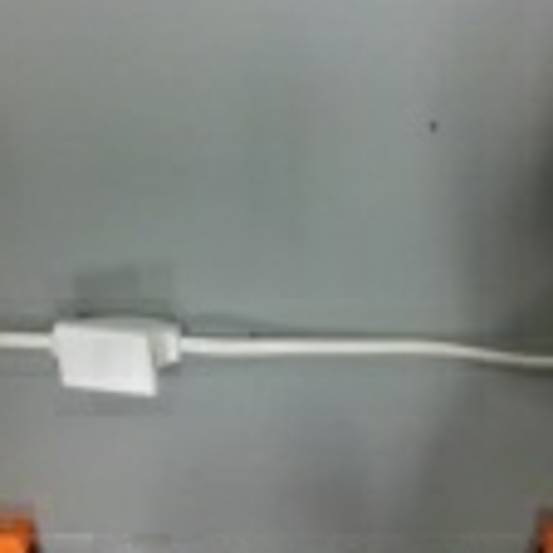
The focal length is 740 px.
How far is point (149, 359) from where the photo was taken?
12.64 inches

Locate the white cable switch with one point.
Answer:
[110, 354]

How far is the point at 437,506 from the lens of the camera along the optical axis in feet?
1.237

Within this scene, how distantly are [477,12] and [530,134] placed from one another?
5.4cm

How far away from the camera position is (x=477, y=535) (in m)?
0.383

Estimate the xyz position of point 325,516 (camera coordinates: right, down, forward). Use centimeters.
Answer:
(2.5, 12.4, 38.1)

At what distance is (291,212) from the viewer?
32.5 cm

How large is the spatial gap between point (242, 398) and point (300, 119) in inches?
5.36

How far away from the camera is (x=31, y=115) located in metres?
0.313

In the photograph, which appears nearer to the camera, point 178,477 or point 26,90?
point 26,90

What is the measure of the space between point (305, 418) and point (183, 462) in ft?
0.218

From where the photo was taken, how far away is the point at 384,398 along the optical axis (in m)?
0.356

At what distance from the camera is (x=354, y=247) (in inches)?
12.94

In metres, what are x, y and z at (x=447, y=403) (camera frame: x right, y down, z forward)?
(0.083, 0.062, 0.356)

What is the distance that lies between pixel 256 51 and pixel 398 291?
4.73 inches

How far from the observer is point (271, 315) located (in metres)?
0.341
